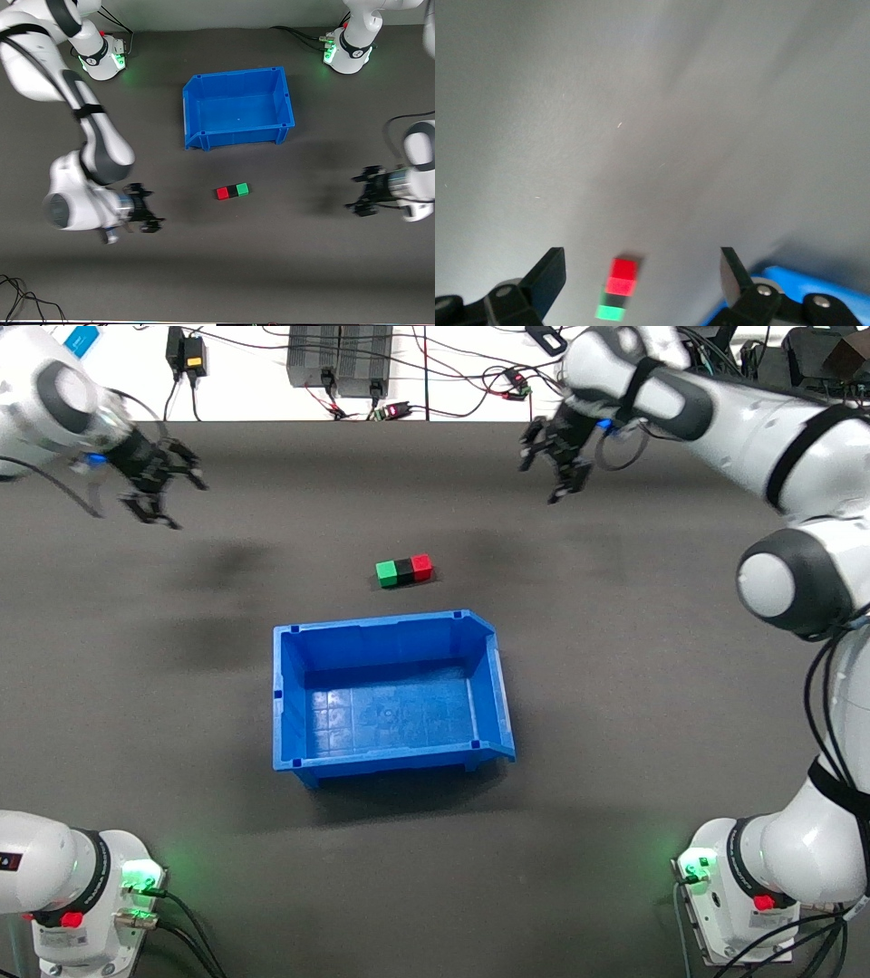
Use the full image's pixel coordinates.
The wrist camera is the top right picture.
Query: How far from the camera would you say the red cube at [623, 277] is? No need to be exact.
Result: 14 inches
Query: What's the camera depth reading for the spot at pixel [826, 160]? No need to be exact.
Result: 12 inches
Query: As seen in the photo, which lies farther from the camera: the spot at pixel [572, 137] or the spot at pixel [704, 246]?
Result: the spot at pixel [704, 246]
Query: How far from the camera would you say the spot at pixel [858, 265] is? No need to be exact.
Result: 17 inches
Query: What's the z-distance of the spot at pixel [771, 62] from the camera? No need to be exact.
Result: 10 inches
Query: Does the spot at pixel [645, 38] sit beyond the 4 inches mark from the camera?
Result: yes
